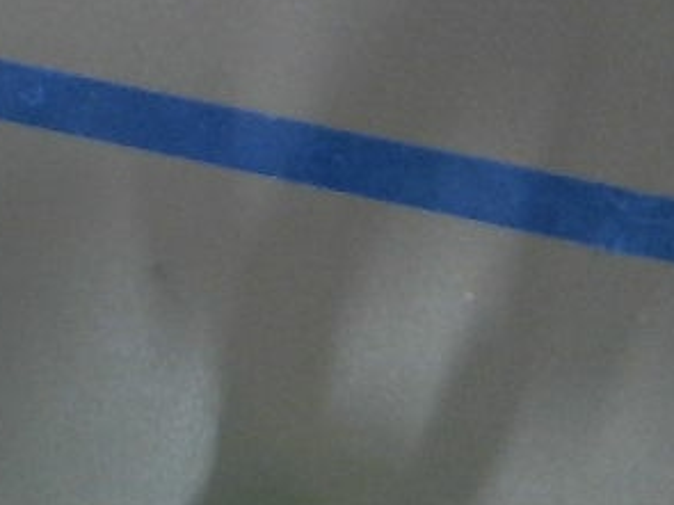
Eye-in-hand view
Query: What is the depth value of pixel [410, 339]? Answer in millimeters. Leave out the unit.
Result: 178
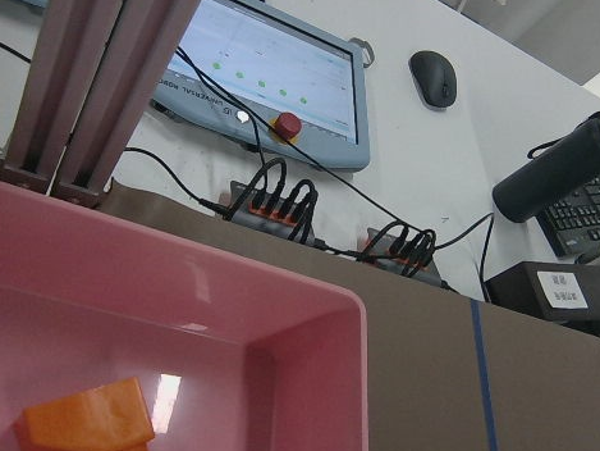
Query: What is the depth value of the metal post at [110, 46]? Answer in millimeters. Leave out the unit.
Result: 307
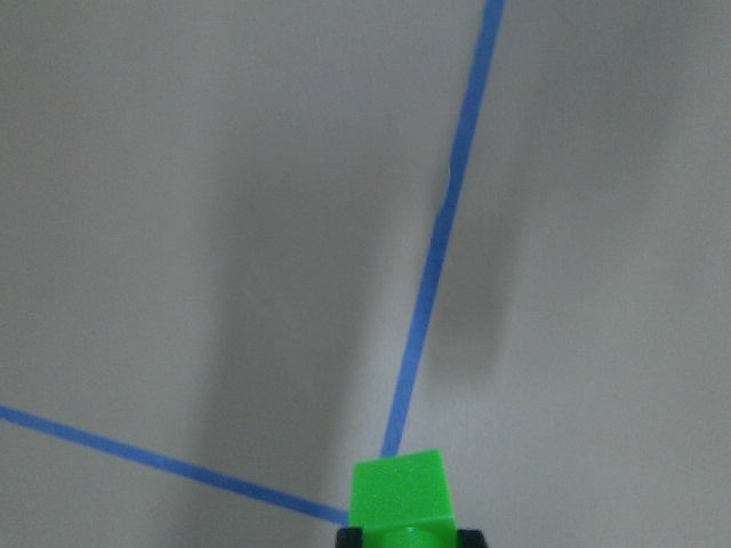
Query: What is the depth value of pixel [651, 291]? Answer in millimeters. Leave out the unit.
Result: 275
